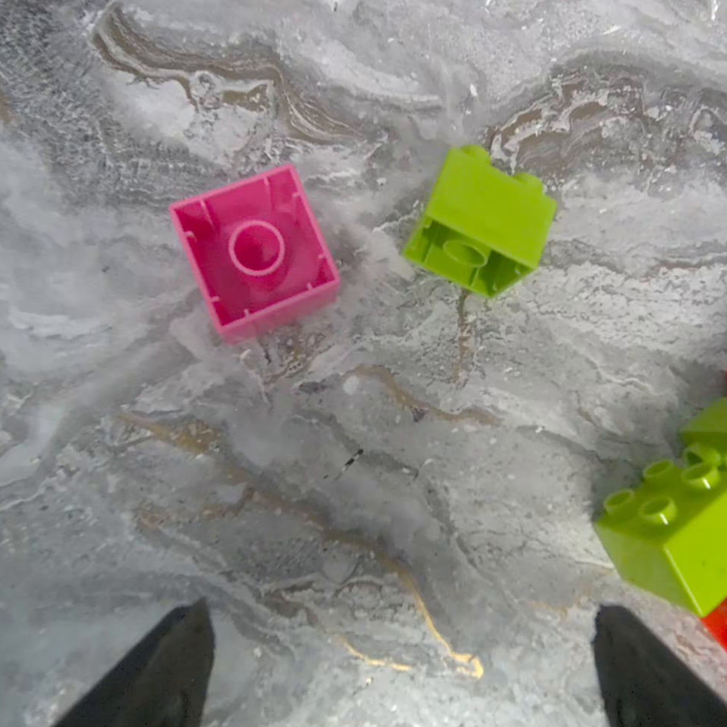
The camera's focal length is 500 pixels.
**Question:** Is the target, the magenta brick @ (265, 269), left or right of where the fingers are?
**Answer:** Easy: left.

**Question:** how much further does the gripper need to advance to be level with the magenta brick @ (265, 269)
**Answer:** Approximately 63 mm.

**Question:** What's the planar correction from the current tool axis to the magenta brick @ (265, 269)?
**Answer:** It's 35 mm left and 47 mm up.

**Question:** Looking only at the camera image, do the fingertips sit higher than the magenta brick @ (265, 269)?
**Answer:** No.

